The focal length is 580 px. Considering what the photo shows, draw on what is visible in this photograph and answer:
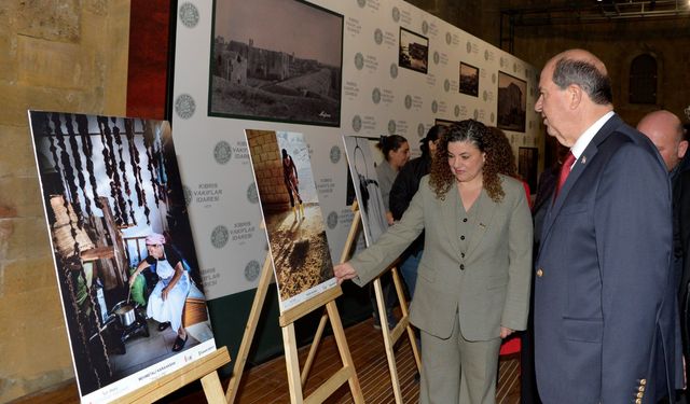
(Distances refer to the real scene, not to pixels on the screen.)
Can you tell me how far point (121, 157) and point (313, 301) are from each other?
3.85 ft

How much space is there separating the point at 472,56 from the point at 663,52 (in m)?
10.00

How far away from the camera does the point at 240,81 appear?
3.89 metres

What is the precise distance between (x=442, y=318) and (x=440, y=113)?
4.42 m

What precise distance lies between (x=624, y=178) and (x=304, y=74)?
10.6 ft

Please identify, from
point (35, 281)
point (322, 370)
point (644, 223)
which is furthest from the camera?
point (322, 370)

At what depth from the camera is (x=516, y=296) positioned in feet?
8.49

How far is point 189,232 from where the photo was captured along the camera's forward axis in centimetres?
210

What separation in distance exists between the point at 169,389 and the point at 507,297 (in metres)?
1.51

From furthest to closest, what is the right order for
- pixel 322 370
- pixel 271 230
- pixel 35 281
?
pixel 322 370 > pixel 35 281 > pixel 271 230

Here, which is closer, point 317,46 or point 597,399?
point 597,399

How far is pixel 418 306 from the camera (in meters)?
2.83

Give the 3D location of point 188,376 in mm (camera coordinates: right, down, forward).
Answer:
(-507, 564, 1886)

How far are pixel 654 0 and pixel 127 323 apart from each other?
1288 centimetres

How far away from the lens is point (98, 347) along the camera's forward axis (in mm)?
1633

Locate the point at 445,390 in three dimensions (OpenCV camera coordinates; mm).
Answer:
(485, 907, 2809)

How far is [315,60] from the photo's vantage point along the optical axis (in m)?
4.59

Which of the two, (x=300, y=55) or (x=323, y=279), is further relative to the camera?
(x=300, y=55)

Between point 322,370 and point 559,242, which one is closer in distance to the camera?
point 559,242

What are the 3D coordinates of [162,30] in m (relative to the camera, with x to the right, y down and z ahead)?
(-1.08, -1.01, 3.46)

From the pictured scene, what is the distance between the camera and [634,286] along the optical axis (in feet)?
5.03

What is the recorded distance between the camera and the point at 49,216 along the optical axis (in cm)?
159

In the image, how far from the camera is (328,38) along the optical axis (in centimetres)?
470
